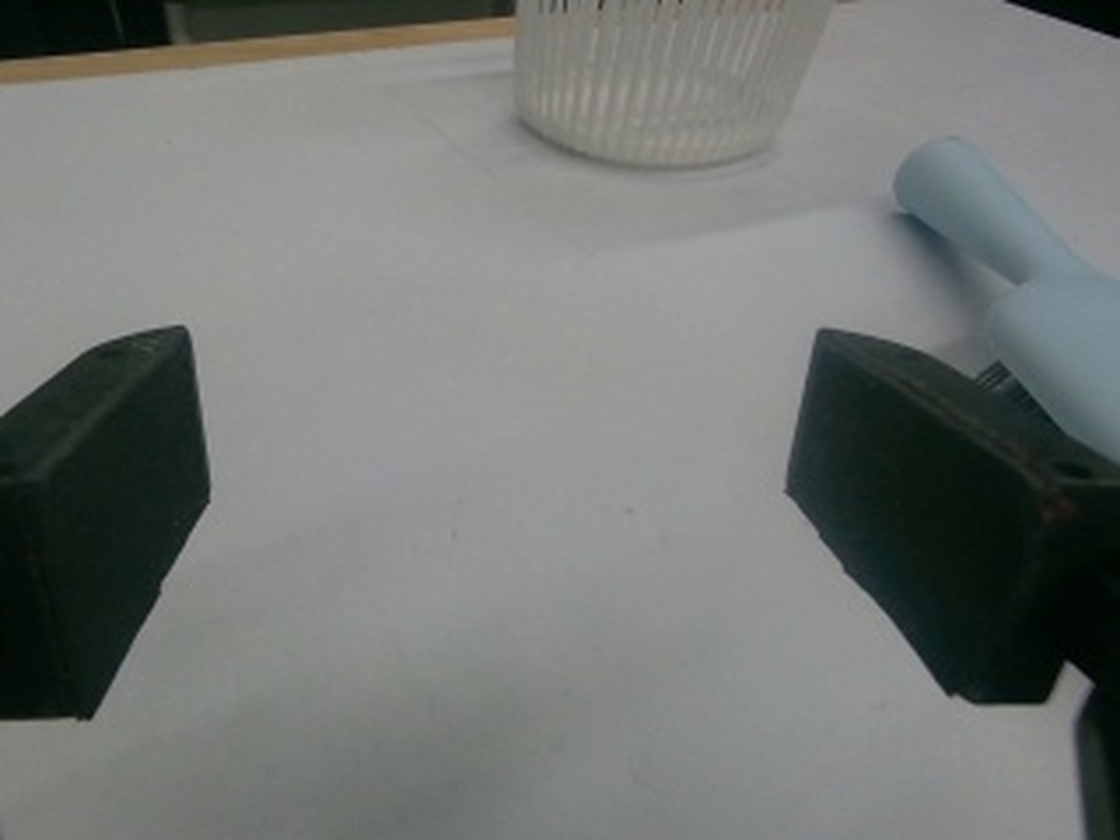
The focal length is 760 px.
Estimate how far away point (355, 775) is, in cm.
13.0
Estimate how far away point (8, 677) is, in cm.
7.0
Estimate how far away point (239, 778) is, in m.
0.128
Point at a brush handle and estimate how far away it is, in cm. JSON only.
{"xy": [953, 190], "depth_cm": 26.7}
